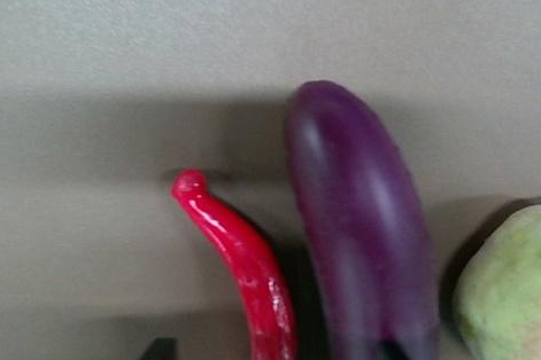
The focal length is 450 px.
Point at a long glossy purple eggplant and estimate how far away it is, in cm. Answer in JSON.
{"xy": [365, 253], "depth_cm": 13.8}
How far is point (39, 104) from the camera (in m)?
0.140
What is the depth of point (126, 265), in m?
0.160
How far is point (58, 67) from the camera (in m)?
0.139
